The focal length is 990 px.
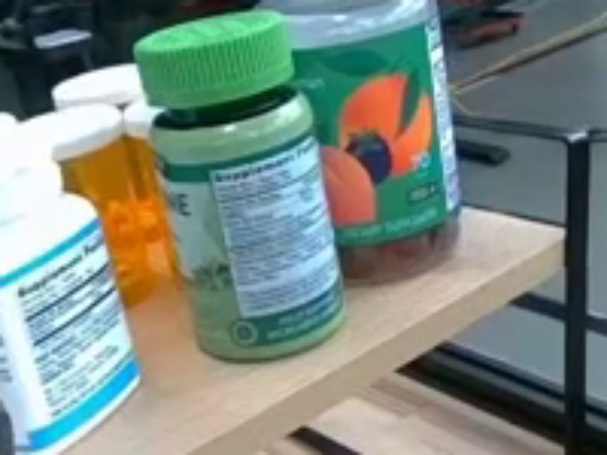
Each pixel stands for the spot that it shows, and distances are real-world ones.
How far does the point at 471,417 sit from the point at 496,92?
3.518m

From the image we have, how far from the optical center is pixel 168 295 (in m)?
0.352

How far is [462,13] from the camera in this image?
4.600 m

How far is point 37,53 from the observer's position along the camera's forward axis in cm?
251.3

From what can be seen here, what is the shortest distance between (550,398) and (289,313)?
0.231 m

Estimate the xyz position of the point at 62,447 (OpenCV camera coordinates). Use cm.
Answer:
(-6.7, 6.1, 26.7)

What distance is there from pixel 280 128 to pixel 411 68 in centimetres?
5.6

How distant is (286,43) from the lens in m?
0.287

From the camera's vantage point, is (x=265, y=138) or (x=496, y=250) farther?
(x=496, y=250)

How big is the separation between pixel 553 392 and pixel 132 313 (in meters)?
0.233

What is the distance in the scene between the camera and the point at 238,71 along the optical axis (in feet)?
0.902

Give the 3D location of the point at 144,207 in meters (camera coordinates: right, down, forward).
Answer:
(-0.056, -0.007, 0.344)

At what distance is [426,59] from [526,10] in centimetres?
472.2

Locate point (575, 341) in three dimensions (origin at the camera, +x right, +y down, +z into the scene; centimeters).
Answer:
(9.9, 4.2, 36.8)

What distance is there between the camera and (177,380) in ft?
0.975

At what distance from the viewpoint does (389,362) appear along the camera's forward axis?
0.303 m

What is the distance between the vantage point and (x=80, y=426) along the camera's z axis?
27.2 centimetres

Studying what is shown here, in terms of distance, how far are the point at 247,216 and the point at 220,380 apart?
0.167 ft

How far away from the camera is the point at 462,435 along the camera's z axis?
495 mm
